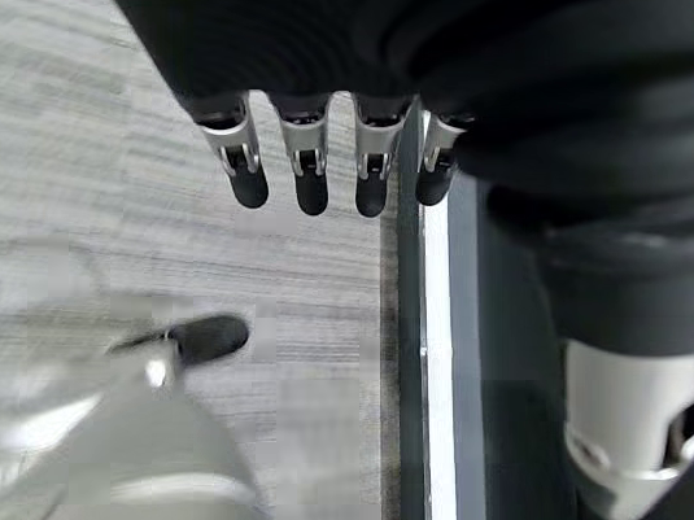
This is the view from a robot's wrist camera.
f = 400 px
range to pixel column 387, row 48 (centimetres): 7
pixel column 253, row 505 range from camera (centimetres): 14
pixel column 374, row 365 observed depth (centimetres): 73
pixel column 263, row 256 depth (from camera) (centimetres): 68
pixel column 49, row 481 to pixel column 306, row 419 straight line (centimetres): 55
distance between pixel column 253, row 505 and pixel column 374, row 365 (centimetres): 61
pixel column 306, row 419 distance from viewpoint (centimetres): 65
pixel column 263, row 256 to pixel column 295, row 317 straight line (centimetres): 11
